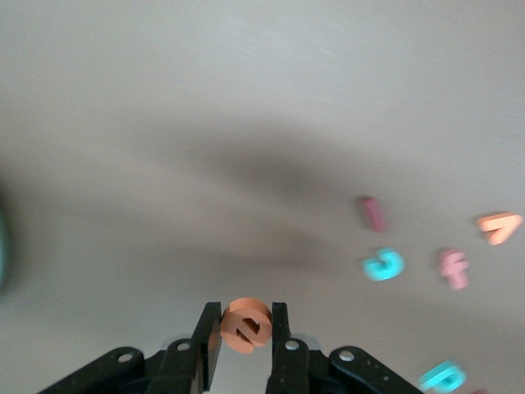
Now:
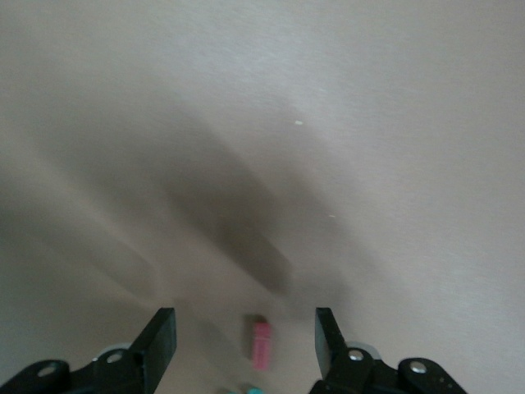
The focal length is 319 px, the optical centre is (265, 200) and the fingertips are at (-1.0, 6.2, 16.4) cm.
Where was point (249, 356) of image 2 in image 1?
[371, 225]
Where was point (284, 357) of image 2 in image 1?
[396, 216]
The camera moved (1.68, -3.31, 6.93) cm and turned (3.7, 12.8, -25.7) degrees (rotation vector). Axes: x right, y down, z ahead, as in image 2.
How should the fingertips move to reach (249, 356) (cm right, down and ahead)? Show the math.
Same point in image 1: (371, 225)
Lens distortion: small
With the camera's turn undone = (371, 225) rotated by (-3.7, -12.8, 25.7) degrees = (274, 271)
Parallax in y = 271 - 356 = -85 px
Pixels from centre = 271 - 200 = 71 px
Depth = (focal length * move down - pixels from centre * move ahead) / parallax = (319 * (-3.31) - 71 * 6.93) / (-85) = (-1055.89 - 492.03) / (-85) = -1547.92 / (-85) = 18.2 cm
Right of the camera = (x - centre x) * depth / focal length = (249 - 265) * 18.2 / 319 = -0.9 cm
Down from the camera = (y - centre y) * depth / focal length = (356 - 200) * 18.2 / 319 = 8.9 cm
From the fingertips = (right, down, depth) - fingertips = (-0.9, 8.9, 18.2) - (-1.0, 6.2, 16.4) = (0.1, 2.7, 1.8) cm
If I closed now, would that point be between the fingertips? no
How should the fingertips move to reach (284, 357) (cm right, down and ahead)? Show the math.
Same point in image 1: (396, 216)
Lens distortion: small
With the camera's turn undone = (396, 216) rotated by (-3.7, -12.8, 25.7) degrees = (299, 272)
Parallax in y = 272 - 357 = -85 px
Pixels from centre = 272 - 200 = 72 px
Depth = (focal length * move down - pixels from centre * move ahead) / parallax = (319 * (-3.31) - 72 * 6.93) / (-85) = (-1055.89 - 498.96) / (-85) = -1554.85 / (-85) = 18.3 cm
Right of the camera = (x - centre x) * depth / focal length = (284 - 265) * 18.3 / 319 = 1.1 cm
Down from the camera = (y - centre y) * depth / focal length = (357 - 200) * 18.3 / 319 = 9.0 cm
From the fingertips = (right, down, depth) - fingertips = (1.1, 9.0, 18.3) - (-1.0, 6.2, 16.4) = (2.1, 2.8, 1.9) cm
If I closed now, would that point be between the fingertips? no
